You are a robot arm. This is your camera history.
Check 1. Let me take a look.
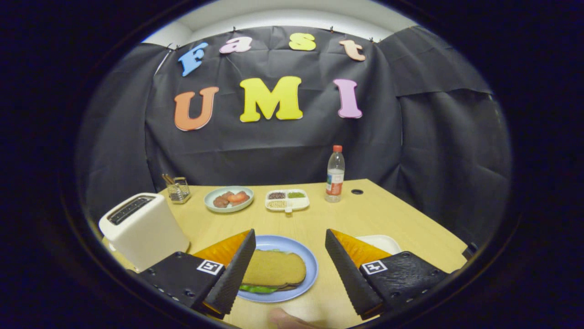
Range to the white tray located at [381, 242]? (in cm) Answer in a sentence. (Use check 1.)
The depth is 25.3 cm.
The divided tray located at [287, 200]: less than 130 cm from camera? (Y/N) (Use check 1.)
Y
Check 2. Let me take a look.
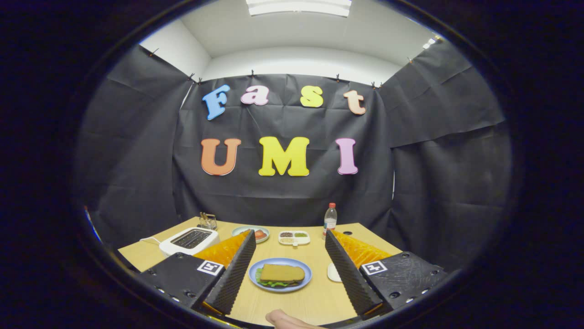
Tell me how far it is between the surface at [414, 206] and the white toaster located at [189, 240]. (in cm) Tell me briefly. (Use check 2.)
Just about 122.2 cm.
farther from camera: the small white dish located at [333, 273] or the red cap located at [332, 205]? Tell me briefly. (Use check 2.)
The red cap.
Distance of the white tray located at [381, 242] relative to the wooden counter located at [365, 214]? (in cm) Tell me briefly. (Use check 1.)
~17.7 cm
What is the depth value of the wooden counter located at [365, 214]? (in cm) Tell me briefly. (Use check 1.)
Around 42.6 cm.
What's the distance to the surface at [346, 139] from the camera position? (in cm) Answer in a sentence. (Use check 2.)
The depth is 104.6 cm.
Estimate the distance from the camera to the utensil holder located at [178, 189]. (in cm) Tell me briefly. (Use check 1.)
About 43.5 cm.
